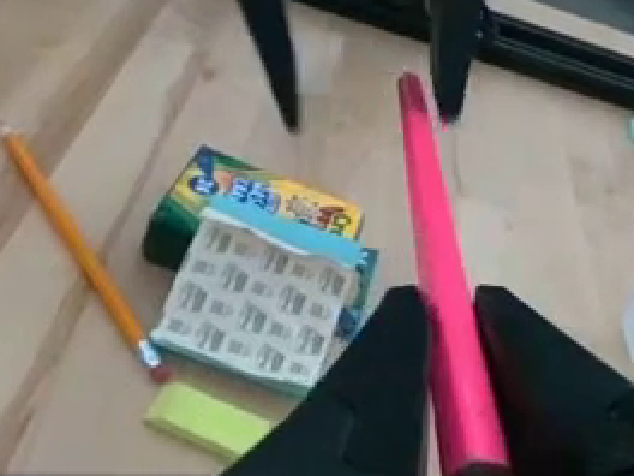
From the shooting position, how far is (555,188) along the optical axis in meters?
0.549

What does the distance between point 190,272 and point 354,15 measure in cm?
36.4

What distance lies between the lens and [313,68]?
576mm

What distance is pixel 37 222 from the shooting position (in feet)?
1.299

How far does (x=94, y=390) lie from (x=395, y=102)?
326 mm

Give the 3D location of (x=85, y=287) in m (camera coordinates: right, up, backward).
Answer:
(-0.108, -0.022, -0.374)

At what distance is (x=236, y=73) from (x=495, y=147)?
0.643 feet

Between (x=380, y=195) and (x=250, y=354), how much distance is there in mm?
168

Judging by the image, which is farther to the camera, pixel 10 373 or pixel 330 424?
pixel 10 373

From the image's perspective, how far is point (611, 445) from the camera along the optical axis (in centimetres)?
6.3

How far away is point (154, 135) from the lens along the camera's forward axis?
18.49 inches

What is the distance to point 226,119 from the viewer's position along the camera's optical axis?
50.2cm

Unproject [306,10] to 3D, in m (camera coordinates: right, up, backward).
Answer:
(-0.009, 0.190, -0.642)

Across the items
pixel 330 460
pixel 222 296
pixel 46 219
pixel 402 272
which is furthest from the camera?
pixel 402 272

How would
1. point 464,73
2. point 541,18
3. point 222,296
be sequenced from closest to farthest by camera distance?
point 464,73
point 222,296
point 541,18

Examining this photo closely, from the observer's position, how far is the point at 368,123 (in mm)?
542

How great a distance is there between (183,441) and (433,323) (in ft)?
0.834

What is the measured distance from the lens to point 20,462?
30.8 centimetres

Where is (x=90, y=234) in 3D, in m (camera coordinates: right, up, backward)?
(-0.113, 0.002, -0.399)

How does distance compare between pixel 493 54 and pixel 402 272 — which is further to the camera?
pixel 493 54

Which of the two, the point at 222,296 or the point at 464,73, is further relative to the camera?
the point at 222,296

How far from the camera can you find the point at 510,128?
594 millimetres
